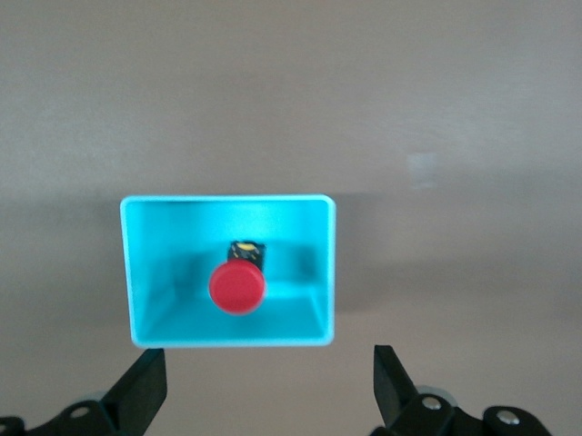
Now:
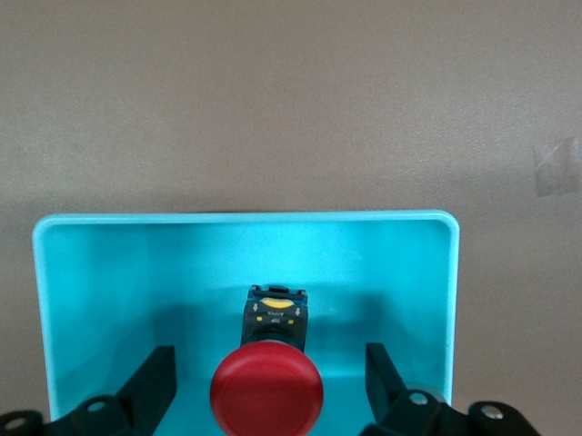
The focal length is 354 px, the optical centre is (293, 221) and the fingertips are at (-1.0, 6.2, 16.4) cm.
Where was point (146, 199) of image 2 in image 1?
[169, 187]
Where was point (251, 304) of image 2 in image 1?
[231, 247]
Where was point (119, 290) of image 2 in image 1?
[156, 243]
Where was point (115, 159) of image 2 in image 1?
[149, 162]
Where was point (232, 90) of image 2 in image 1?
[221, 121]
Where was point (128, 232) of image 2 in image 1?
[160, 207]
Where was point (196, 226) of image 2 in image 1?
[198, 204]
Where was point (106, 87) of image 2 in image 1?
[143, 118]
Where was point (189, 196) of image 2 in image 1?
[195, 185]
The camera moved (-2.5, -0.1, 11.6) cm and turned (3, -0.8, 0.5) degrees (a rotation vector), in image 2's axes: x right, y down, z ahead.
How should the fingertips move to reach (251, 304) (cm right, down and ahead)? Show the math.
Match in image 1: (231, 247)
Lens distortion: small
Without the rotation = (231, 247) rotated by (-3, 0.8, -0.5) degrees = (236, 266)
Disparity in y = 266 - 304 = -38 px
Pixels from centre = 266 - 221 = 45 px
Depth = (focal length × move down - pixels from centre × move ahead) / disparity = (354 × (-0.1) - 45 × 11.6) / (-38) = (-35.4 - 522) / (-38) = -557.4 / (-38) = 14.7 cm
Right of the camera = (x - centre x) × depth / focal length = (251 - 293) × 14.7 / 354 = -1.7 cm
Down from the camera = (y - centre y) × depth / focal length = (304 - 221) × 14.7 / 354 = 3.4 cm
From the fingertips = (right, down, depth) - fingertips = (-1.7, 3.4, 14.7) - (-1.0, 6.2, 16.4) = (-0.7, -2.8, -1.7) cm
Between the fingers? no
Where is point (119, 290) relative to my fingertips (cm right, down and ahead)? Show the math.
Match in image 1: (156, 243)
Lens distortion: small
Without the rotation = (156, 243) rotated by (-3, 0.8, -0.5) degrees = (161, 263)
Disparity in x = 161 - 119 = 42 px
Pixels from centre = 161 - 293 = -132 px
Depth = (focal length × move right - pixels from centre × move ahead) / disparity = (354 × (-2.5) - (-132) × 11.6) / 42 = (-885 - (-1531.2)) / 42 = 646.2 / 42 = 15.4 cm
Right of the camera = (x - centre x) × depth / focal length = (119 - 293) × 15.4 / 354 = -7.6 cm
Down from the camera = (y - centre y) × depth / focal length = (290 - 221) × 15.4 / 354 = 3.0 cm
From the fingertips = (right, down, depth) - fingertips = (-7.6, 3.0, 15.4) - (-1.0, 6.2, 16.4) = (-6.6, -3.2, -1.0) cm
Between the fingers? no
